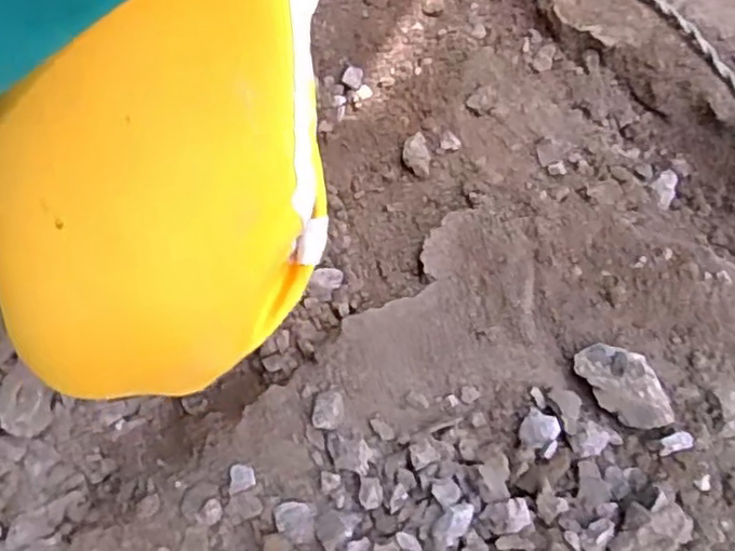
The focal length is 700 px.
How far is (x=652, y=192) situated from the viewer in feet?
2.034

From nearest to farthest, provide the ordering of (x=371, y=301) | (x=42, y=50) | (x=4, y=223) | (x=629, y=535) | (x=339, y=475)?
(x=42, y=50), (x=4, y=223), (x=629, y=535), (x=339, y=475), (x=371, y=301)

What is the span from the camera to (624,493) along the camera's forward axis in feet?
1.580

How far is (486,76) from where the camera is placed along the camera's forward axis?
25.18 inches

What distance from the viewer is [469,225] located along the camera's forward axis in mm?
554

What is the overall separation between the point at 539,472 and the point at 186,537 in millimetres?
243

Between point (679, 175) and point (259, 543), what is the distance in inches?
18.08

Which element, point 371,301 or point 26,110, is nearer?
point 26,110

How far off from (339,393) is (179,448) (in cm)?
12.2

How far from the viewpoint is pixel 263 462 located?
0.510 meters

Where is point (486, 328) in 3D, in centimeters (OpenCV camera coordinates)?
(9.0, 3.9, 53.1)

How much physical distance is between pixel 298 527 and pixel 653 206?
402 millimetres

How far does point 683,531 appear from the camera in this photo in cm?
45.6

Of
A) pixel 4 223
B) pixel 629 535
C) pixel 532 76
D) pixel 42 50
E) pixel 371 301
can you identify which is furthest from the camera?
pixel 532 76

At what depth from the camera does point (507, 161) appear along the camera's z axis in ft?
1.997

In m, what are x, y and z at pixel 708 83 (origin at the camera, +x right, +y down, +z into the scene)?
(0.289, -0.164, 0.584)

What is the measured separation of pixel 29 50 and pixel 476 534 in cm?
37.9

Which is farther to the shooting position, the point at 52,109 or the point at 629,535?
the point at 629,535

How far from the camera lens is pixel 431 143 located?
24.99 inches

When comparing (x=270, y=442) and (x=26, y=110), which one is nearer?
(x=26, y=110)

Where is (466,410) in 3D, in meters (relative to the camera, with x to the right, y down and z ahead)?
(0.072, 0.096, 0.516)

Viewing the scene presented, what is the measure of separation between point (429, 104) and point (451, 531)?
375 mm

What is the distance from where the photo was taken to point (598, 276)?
0.546 metres
